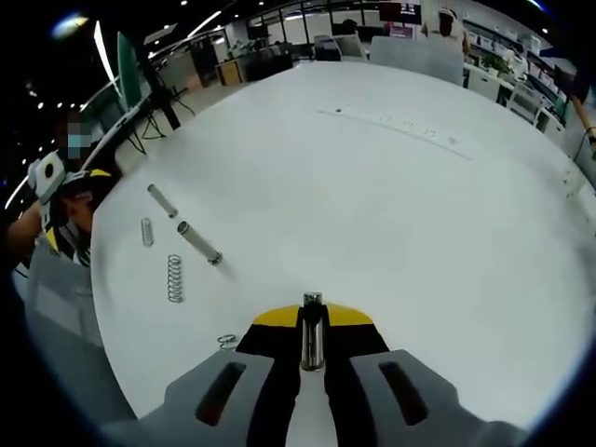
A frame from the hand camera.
Operator: I'm checking: pixel column 243, row 65 further than 2000 mm from the camera? Answer yes or no.
Robot: yes
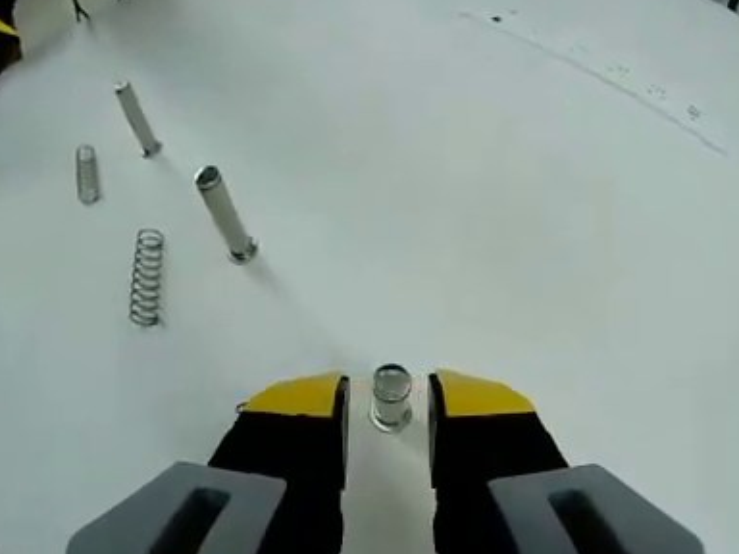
Operator: I'm checking: pixel column 76, row 256 further than 500 mm from the camera? Answer yes or no.
Robot: no
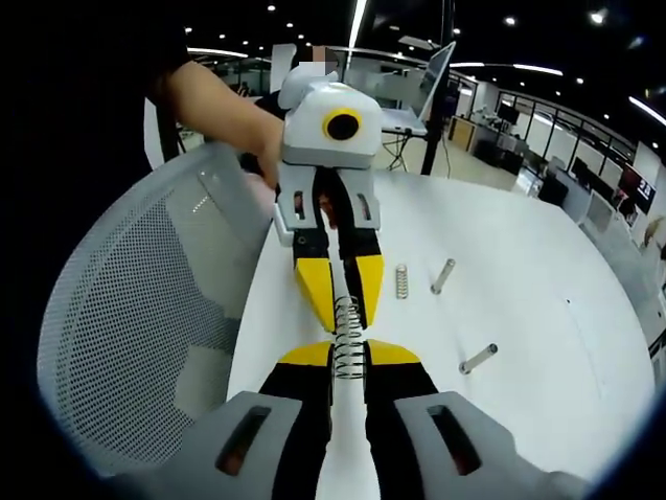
Operator: I'm checking: pixel column 415, row 166 further than 4000 mm from the camera? Answer yes or no.
Robot: no
